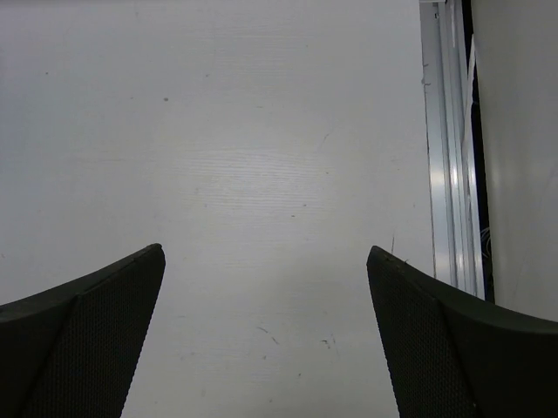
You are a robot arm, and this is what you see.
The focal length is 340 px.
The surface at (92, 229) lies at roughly 0.506 m from the camera.
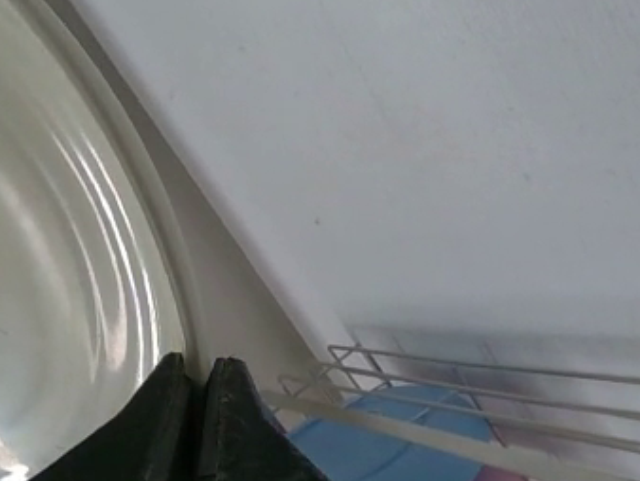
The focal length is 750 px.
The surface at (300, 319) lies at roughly 0.753 m from the camera.
